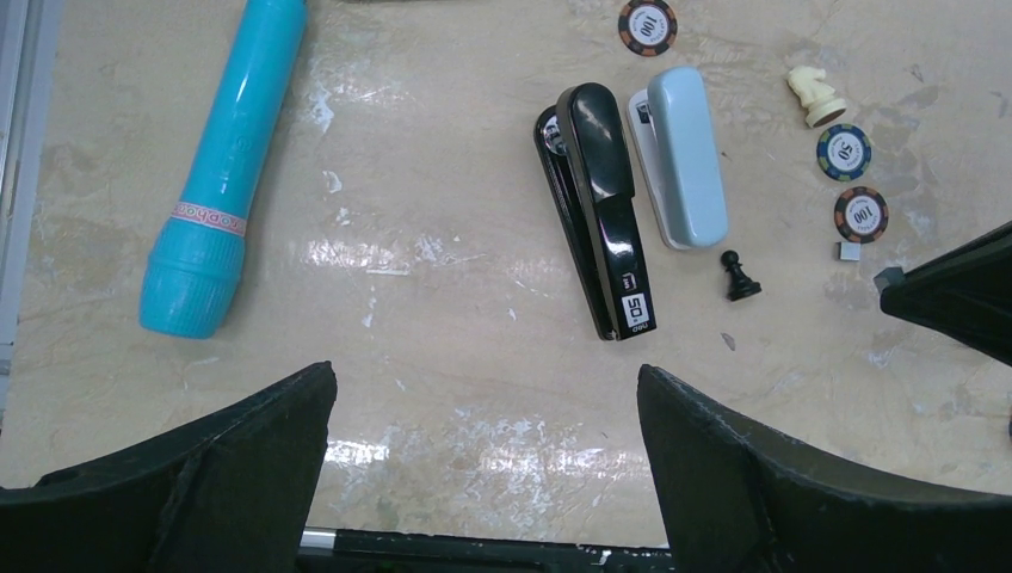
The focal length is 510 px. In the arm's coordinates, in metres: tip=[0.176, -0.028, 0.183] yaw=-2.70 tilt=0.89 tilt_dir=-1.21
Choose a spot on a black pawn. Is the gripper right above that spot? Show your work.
Black pawn: at (746, 287)
Spot straight below the gripper: (471, 341)
Gap right in the image ≈ 0.175 m
Gap up in the image ≈ 0.034 m
Image right, in the arm's axes = (cos(yaw), sin(yaw)) = (cos(-2.70), sin(-2.70)) = (-0.904, -0.427)
Image up, in the arm's axes = (-sin(yaw), cos(yaw)) = (0.427, -0.904)
Move = gap right × image right + gap up × image up = 0.175 × (-0.904, -0.427) + 0.034 × (0.427, -0.904) = (-0.144, -0.105) m
New position = tip + move = (0.176, -0.028) + (-0.144, -0.105) = (0.032, -0.133) m
Distance to move = √((-0.144)² + (-0.105)²) = 0.178 m
Lined up (within 0.02 m)? 0.178 ≥ 0.02, so no
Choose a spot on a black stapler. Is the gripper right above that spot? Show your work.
Black stapler: at (578, 130)
Spot straight below the gripper: (471, 341)
Gap right in the image ≈ 0.052 m
Gap up in the image ≈ 0.113 m
Image right, in the arm's axes = (cos(yaw), sin(yaw)) = (cos(-2.70), sin(-2.70)) = (-0.904, -0.427)
Image up, in the arm's axes = (-sin(yaw), cos(yaw)) = (0.427, -0.904)
Move = gap right × image right + gap up × image up = 0.052 × (-0.904, -0.427) + 0.113 × (0.427, -0.904) = (0.001, -0.124) m
New position = tip + move = (0.176, -0.028) + (0.001, -0.124) = (0.177, -0.152) m
Distance to move = √(0.001² + (-0.124)²) = 0.124 m
Lined up (within 0.02 m)? 0.124 ≥ 0.02, so no
